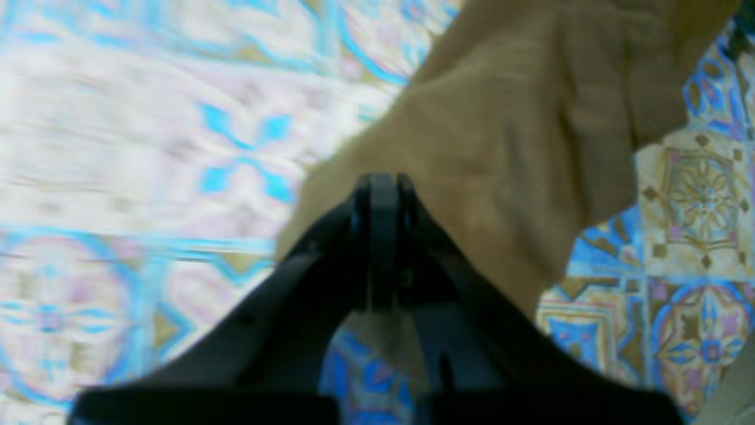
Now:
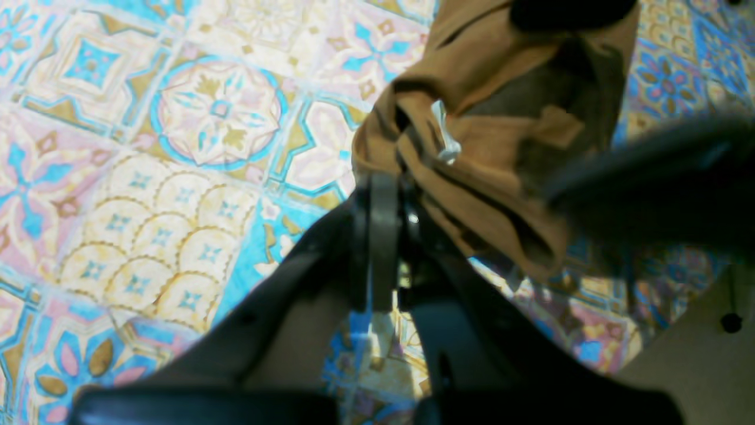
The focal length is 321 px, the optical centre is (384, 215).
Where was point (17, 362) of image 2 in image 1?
out of view
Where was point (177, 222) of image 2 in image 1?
out of view
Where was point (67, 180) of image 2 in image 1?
out of view
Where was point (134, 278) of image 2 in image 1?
out of view
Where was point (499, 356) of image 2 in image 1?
on the gripper
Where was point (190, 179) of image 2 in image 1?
out of view
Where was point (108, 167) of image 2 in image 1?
out of view
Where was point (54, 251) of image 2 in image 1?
out of view
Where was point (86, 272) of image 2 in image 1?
out of view
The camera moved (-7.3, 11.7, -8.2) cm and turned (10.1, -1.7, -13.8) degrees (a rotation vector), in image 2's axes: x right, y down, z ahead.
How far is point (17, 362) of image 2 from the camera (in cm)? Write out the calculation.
In image 1: out of view, so can't triangulate
Depth ≈ 16.7 cm
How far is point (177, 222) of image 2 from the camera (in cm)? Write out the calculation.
In image 1: out of view, so can't triangulate
Depth ≈ 20.1 cm
